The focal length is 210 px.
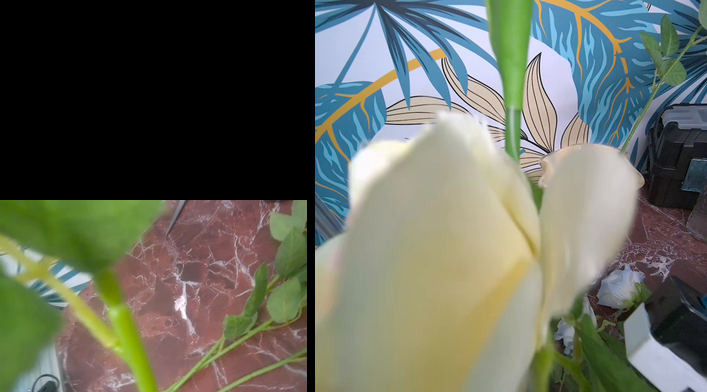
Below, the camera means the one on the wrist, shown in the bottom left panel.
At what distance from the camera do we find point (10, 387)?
2.92 inches

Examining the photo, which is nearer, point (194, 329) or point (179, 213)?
point (194, 329)

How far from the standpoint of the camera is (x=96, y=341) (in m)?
0.403

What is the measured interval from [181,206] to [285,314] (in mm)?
298

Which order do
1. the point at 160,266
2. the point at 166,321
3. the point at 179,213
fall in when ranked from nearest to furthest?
the point at 166,321 → the point at 160,266 → the point at 179,213

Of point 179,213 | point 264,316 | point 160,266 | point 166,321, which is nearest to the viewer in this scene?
point 264,316

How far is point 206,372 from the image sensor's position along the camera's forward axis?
25.4 centimetres

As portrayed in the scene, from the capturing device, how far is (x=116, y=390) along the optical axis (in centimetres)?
32.5

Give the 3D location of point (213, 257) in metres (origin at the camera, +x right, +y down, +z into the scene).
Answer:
(0.095, -0.055, 0.331)

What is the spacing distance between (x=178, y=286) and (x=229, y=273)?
3.30 inches

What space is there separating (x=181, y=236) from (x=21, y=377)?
358 millimetres

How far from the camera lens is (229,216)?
350 millimetres

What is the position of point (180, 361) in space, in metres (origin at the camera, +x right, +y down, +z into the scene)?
(0.037, 0.084, 0.284)

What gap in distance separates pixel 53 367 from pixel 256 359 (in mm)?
379

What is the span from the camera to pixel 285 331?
222mm

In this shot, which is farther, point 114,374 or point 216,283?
point 114,374

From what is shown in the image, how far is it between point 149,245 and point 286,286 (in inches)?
11.55

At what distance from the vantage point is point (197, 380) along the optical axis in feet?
0.844

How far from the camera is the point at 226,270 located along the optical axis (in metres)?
0.307

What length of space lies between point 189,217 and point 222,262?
0.129 meters

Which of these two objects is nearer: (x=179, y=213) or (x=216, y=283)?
(x=216, y=283)

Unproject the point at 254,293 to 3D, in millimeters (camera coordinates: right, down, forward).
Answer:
(99, -3, 200)

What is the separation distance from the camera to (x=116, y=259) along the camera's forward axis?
0.194 ft
